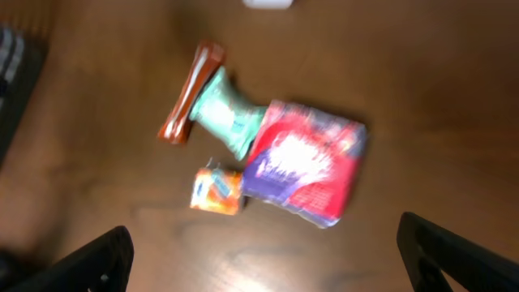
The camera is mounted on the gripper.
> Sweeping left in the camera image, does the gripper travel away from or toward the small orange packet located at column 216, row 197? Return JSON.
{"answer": "toward"}
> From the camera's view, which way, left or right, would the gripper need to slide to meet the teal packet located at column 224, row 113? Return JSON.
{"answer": "left"}
